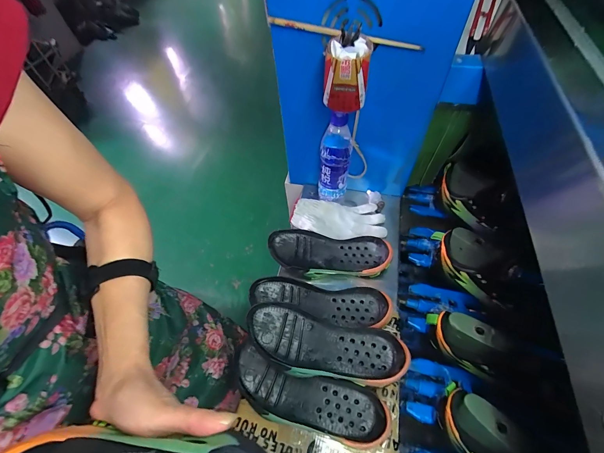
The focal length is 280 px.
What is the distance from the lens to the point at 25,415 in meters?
0.26

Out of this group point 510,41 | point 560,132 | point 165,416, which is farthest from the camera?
point 560,132

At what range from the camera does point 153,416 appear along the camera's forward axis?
211 millimetres

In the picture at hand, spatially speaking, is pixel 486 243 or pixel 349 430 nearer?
pixel 349 430

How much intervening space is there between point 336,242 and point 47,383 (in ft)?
1.49

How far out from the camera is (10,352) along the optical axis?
8.98 inches

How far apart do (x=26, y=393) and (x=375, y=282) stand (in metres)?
0.51

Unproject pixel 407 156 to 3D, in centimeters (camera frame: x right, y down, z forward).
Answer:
(22.8, -15.2, 60.6)

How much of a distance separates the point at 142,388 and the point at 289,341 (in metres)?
0.25

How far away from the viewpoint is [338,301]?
20.10 inches

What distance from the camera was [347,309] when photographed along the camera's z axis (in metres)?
0.50

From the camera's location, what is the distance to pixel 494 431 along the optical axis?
1.145 feet

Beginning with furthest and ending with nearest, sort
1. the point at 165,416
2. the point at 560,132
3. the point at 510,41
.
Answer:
the point at 560,132
the point at 510,41
the point at 165,416

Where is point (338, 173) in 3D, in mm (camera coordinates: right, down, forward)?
(76, -112, 589)

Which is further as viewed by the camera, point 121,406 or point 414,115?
point 414,115

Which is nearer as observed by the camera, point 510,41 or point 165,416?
point 165,416

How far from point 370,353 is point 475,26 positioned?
50.8 cm

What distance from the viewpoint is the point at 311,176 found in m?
0.69

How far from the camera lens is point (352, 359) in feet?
1.41

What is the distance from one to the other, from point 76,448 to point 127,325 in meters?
0.09

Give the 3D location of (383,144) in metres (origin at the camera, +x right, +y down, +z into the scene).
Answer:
(0.175, -0.175, 0.603)

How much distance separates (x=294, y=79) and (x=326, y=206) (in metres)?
0.26

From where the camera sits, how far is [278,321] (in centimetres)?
46.2
